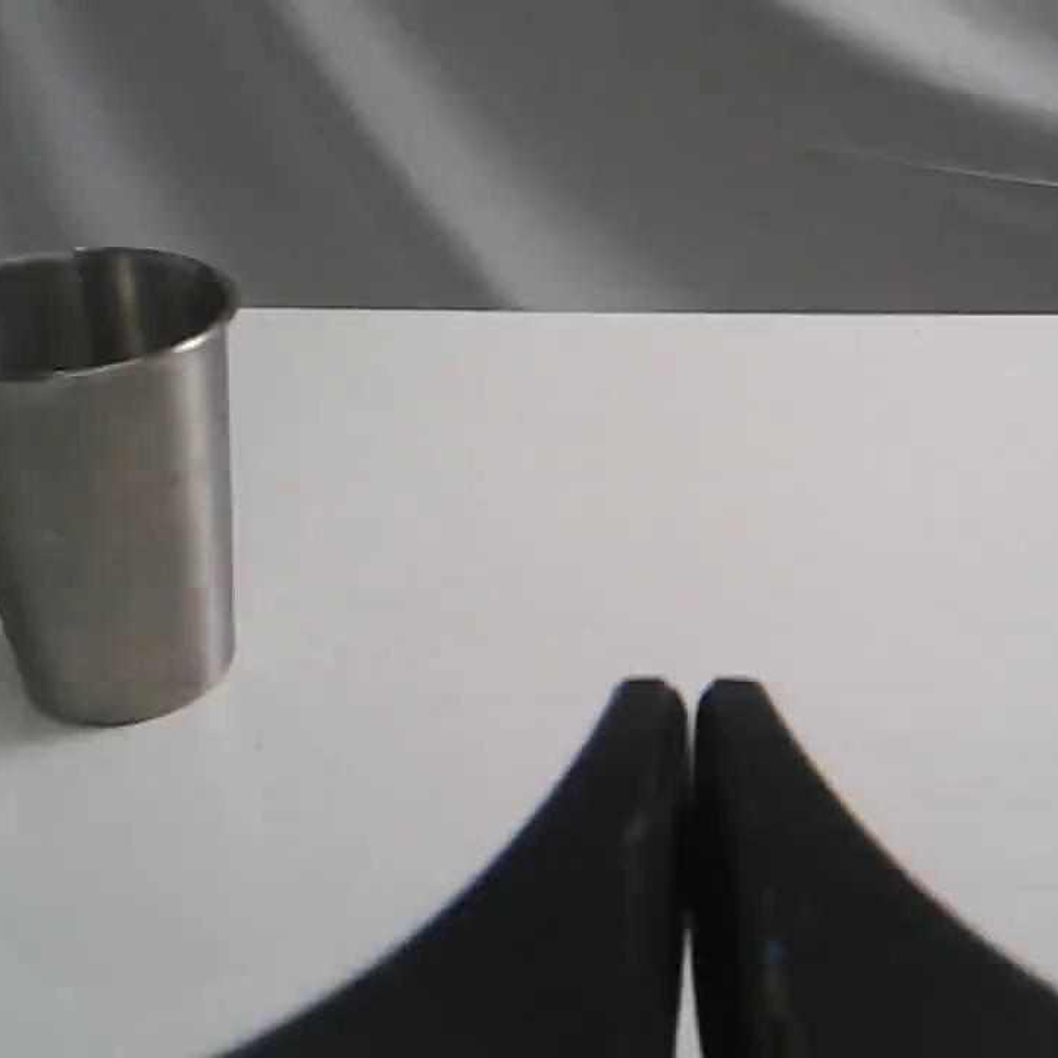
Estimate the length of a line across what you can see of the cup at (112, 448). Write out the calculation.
Actual size ≈ 13.3 cm
Opposite edges: (31, 257), (212, 684)
Size in pixels = √((212 − 31)² + (684 − 257)²) = 464 px
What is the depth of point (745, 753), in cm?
10.1
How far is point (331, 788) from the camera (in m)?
0.367
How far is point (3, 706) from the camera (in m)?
0.385
